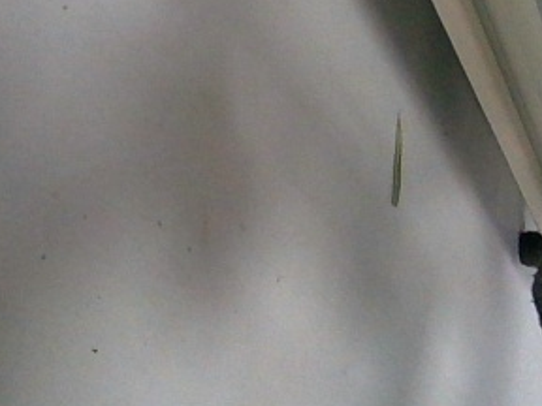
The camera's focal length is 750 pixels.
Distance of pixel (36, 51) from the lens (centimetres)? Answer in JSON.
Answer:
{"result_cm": 11.4}
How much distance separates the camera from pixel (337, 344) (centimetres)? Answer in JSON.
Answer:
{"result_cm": 21.7}
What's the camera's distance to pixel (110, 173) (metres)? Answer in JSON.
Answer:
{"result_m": 0.130}
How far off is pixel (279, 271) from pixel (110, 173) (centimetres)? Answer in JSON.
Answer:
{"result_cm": 6.7}
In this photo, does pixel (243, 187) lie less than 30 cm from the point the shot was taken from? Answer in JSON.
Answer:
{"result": true}
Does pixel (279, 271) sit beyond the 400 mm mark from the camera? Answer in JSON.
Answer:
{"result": false}
